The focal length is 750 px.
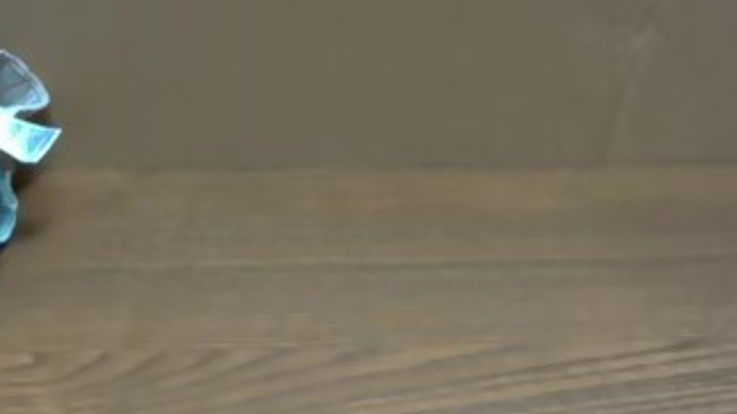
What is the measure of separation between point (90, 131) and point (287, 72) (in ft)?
0.537

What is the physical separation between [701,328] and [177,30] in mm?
400

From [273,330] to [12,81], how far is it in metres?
0.291

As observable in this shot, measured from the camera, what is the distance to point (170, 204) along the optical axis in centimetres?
54.6

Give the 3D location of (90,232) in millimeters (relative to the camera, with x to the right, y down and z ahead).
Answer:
(-193, 17, 494)

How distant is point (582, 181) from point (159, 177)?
1.131ft

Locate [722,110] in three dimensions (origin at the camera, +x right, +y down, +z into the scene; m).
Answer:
(0.288, -0.078, 0.682)

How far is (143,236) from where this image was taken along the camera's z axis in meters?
0.498

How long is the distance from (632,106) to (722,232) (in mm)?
133

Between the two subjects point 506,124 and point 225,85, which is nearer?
point 225,85

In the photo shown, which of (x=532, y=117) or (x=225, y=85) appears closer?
(x=225, y=85)

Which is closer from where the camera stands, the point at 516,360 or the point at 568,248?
the point at 516,360

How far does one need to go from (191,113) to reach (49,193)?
0.128 metres

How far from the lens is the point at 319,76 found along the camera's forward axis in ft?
1.938

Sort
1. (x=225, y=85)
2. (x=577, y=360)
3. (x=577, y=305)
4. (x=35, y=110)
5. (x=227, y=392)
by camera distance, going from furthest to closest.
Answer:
(x=225, y=85) → (x=35, y=110) → (x=577, y=305) → (x=577, y=360) → (x=227, y=392)

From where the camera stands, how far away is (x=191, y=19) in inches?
21.57

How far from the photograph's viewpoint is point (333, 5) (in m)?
0.566

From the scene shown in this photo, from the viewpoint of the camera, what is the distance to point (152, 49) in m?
0.553

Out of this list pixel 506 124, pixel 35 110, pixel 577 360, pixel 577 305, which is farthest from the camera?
pixel 506 124

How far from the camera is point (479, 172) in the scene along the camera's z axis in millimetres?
650

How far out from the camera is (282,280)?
1.523 feet

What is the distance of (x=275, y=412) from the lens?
35.4cm

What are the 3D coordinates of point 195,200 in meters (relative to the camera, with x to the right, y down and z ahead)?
(-0.132, -0.005, 0.554)
